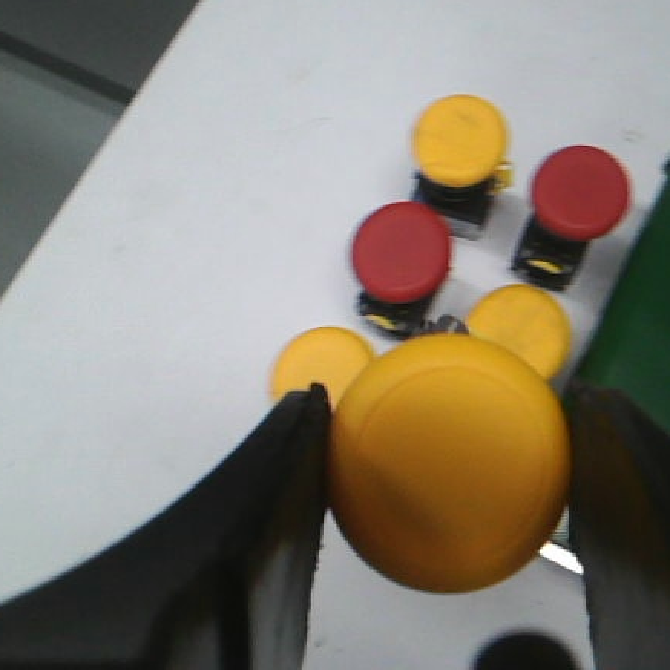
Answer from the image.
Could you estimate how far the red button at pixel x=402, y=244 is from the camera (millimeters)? From the lens, the red button at pixel x=402, y=244 is about 275 mm away.
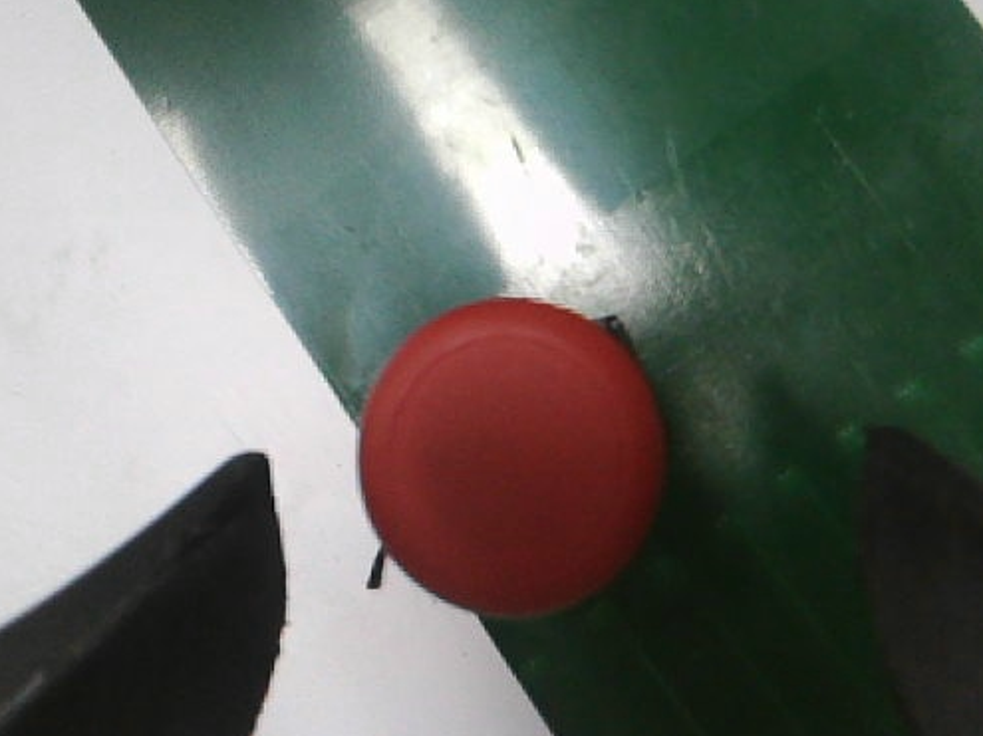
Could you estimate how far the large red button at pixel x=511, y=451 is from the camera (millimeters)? From the lens, the large red button at pixel x=511, y=451 is about 122 mm away.
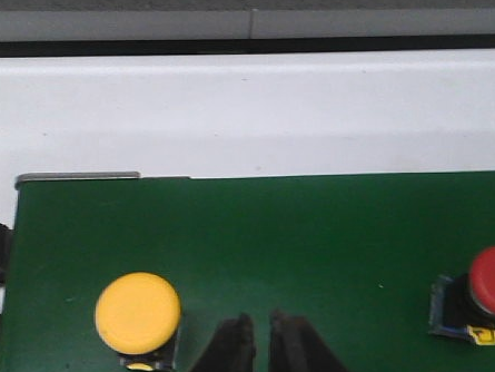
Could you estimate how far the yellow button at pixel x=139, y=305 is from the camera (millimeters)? From the lens, the yellow button at pixel x=139, y=305 is about 286 mm away.
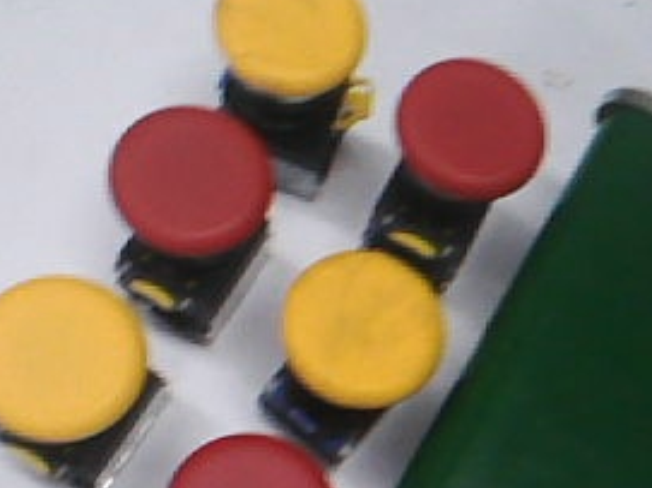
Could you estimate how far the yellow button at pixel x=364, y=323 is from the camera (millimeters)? From the lens, the yellow button at pixel x=364, y=323 is about 269 mm away.
